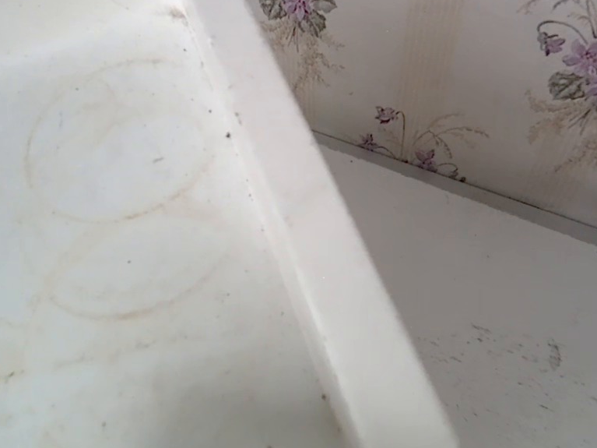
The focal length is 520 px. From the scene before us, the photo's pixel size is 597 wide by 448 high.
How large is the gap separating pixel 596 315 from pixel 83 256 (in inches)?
14.24

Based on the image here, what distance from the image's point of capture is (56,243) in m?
0.154

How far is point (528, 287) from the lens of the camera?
1.286 feet

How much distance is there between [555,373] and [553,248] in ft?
0.306

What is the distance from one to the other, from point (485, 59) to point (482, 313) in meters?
0.172

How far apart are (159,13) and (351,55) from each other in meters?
0.279

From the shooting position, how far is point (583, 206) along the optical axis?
43.0cm

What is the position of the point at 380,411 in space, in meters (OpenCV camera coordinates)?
(0.014, 0.029, 0.087)

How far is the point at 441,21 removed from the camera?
14.74 inches

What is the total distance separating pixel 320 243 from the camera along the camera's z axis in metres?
0.107

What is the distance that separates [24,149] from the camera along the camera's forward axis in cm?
17.3

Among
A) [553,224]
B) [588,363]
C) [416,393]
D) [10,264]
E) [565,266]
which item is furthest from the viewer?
[553,224]

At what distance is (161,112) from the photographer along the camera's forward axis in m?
0.165

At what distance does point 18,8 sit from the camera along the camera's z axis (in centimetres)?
18.1

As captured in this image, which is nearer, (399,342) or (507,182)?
(399,342)

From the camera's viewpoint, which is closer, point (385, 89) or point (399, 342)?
point (399, 342)

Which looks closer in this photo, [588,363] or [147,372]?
[147,372]

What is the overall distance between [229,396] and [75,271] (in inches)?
2.31

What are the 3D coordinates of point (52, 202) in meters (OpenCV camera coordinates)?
(-0.076, -0.006, 0.161)

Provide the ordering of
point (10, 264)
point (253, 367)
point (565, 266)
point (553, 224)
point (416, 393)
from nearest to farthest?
point (416, 393) → point (253, 367) → point (10, 264) → point (565, 266) → point (553, 224)

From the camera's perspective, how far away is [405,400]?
8.7cm

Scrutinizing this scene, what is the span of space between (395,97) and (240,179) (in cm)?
32.7

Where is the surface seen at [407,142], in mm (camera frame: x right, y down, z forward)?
(98, -67, 470)
